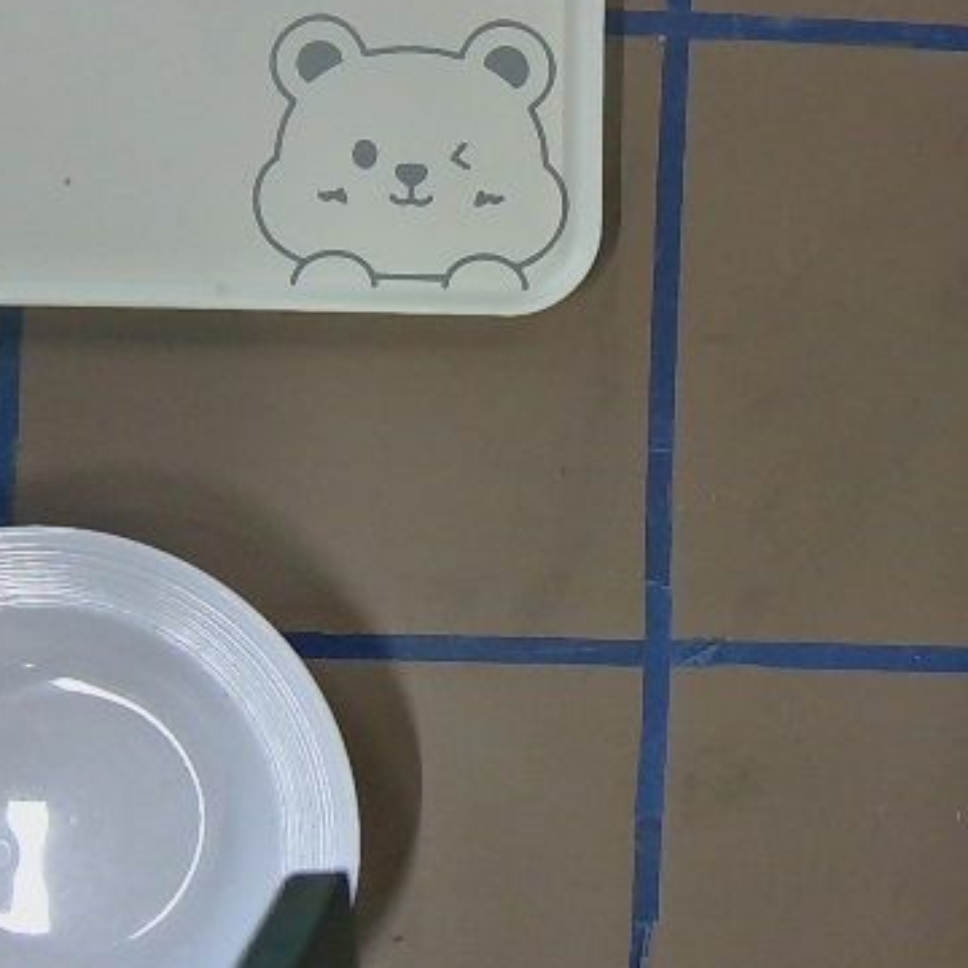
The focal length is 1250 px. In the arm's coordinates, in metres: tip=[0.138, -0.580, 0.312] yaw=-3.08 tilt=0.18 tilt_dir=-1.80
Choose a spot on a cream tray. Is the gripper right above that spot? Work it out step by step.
Cream tray: pixel (41, 38)
Going straight down, the gripper lands at: (628, 648)
Gap right in the picture ≈ -0.213 m
Gap up in the picture ≈ 0.233 m
Picture right, in the arm's axes = (cos(yaw), sin(yaw)) = (cos(-3.08), sin(-3.08)) = (-0.998, -0.062)
Picture up, in the arm's axes = (-sin(yaw), cos(yaw)) = (0.062, -0.998)
Move = gap right × picture right + gap up × picture up = -0.213 × (-0.998, -0.062) + 0.233 × (0.062, -0.998) = (0.227, -0.219) m
Goal = tip + move = (0.138, -0.580) + (0.227, -0.219) = (0.365, -0.799) m
Distance to move = √(0.227² + (-0.219)²) = 0.315 m
Lined up (within 0.02 m)? 0.315 ≥ 0.02, so no
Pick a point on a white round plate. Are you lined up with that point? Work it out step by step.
White round plate: pixel (25, 802)
Going straight down, the gripper lands at: (628, 648)
Gap right in the picture ≈ -0.224 m
Gap up in the picture ≈ -0.049 m
Picture right, in the arm's axes = (cos(yaw), sin(yaw)) = (cos(-3.08), sin(-3.08)) = (-0.998, -0.062)
Picture up, in the arm's axes = (-sin(yaw), cos(yaw)) = (0.062, -0.998)
Move = gap right × picture right + gap up × picture up = -0.224 × (-0.998, -0.062) + (-0.049) × (0.062, -0.998) = (0.221, 0.063) m
Goal = tip + move = (0.138, -0.580) + (0.221, 0.063) = (0.359, -0.517) m
Distance to move = √(0.221² + 0.063²) = 0.230 m
Lined up (within 0.02 m)? 0.230 ≥ 0.02, so no
